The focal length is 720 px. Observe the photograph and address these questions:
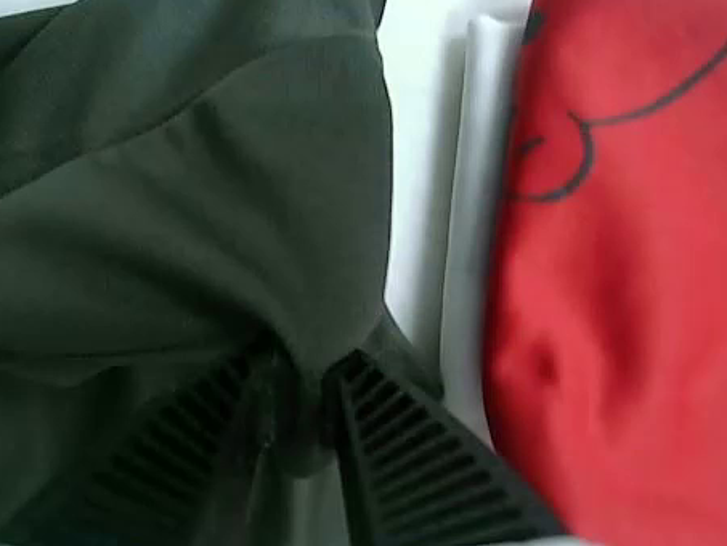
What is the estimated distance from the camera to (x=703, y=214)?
172mm

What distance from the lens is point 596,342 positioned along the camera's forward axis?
171 millimetres

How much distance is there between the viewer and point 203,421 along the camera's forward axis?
10.8cm

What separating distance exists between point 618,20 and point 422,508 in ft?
0.43

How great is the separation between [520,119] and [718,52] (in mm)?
46

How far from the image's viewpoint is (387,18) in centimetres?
20.4

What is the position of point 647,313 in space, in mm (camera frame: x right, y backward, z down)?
(65, -169, 9)

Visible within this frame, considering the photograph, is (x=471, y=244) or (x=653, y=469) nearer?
(x=653, y=469)

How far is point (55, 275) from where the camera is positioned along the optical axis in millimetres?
163

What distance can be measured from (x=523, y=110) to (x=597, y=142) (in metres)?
0.02

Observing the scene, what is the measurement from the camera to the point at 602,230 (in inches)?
6.77

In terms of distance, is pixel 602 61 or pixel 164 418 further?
pixel 602 61

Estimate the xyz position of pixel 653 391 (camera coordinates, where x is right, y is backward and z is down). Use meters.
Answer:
(0.066, -0.168, 0.027)

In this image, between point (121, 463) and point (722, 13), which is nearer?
point (121, 463)

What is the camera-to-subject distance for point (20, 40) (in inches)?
7.48

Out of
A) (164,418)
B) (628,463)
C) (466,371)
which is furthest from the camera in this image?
(466,371)

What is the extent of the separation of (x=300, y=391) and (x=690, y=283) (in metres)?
0.10

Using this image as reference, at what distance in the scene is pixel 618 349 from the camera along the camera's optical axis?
170 millimetres

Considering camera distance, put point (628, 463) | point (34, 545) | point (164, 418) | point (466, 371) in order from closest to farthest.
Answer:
point (34, 545) < point (164, 418) < point (628, 463) < point (466, 371)

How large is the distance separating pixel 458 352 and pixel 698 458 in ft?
0.20

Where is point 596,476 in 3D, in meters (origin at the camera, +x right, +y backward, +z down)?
(0.051, -0.161, 0.044)

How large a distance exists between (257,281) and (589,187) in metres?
0.08

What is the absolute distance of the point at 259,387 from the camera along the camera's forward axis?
0.12 metres
